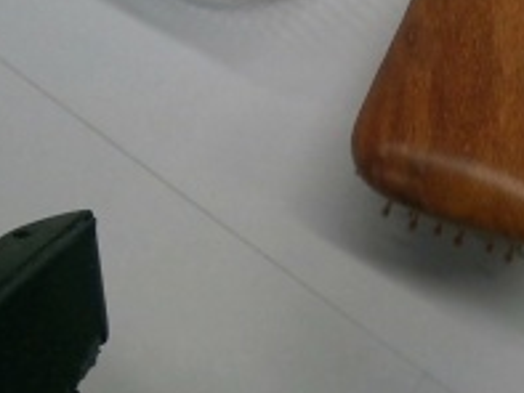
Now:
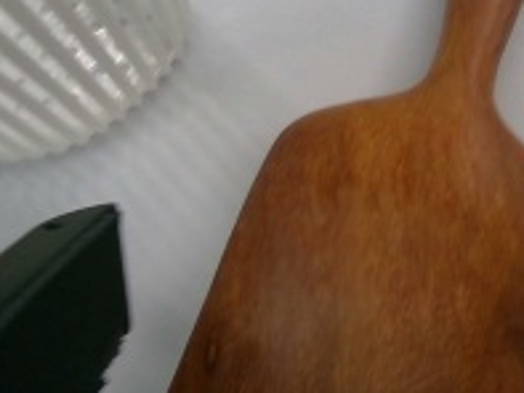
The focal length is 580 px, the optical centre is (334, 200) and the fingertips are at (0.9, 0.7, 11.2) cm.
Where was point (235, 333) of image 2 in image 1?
[425, 27]
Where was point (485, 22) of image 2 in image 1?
out of view
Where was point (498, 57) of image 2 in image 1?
out of view
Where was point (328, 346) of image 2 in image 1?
[487, 26]
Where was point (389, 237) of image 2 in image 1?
out of view
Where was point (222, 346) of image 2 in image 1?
[417, 33]
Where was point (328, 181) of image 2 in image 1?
out of view
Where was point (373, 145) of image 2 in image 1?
out of view
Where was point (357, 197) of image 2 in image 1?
out of view
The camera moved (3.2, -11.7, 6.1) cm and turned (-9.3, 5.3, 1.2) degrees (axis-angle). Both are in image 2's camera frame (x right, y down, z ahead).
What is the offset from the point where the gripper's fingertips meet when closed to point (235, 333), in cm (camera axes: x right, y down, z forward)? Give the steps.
Match in image 1: (425, 27)
Lens distortion: small
Corrected for the turn = (425, 27) rotated by (9.3, -5.3, -1.2) degrees = (370, -81)
Shift in y = -81 - 333 = -414 px
Pixels from centre = -81 - 200 = -281 px
Depth = (focal length * move down - pixels from centre * move ahead) / shift = (580 * (-11.7) - (-281) * 6.1) / (-414) = (-6786 - (-1714.1)) / (-414) = -5071.9 / (-414) = 12.3 cm
Right of the camera = (x - centre x) * depth / focal length = (235 - 334) * 12.3 / 580 = -2.1 cm
Down from the camera = (y - centre y) * depth / focal length = (333 - 200) * 12.3 / 580 = 2.8 cm
From the fingertips = (right, down, depth) - fingertips = (-2.1, 2.8, 12.3) - (0.9, 0.7, 11.2) = (-3.0, 2.1, 1.1) cm
Would closing now pinch that exact spot? no
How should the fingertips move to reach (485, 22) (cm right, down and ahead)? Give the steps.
Match in image 1: out of view, so can't triangulate
Depth by eye ≈ 15.9 cm
Right of the camera = (x - centre x) * depth / focal length = (485 - 334) * 15.9 / 580 = 4.1 cm
Down from the camera = (y - centre y) * depth / focal length = (22 - 200) * 15.9 / 580 = -4.9 cm
From the fingertips = (right, down, depth) - fingertips = (4.1, -4.9, 15.9) - (0.9, 0.7, 11.2) = (3.2, -5.6, 4.7) cm
Would closing now pinch that exact spot? no
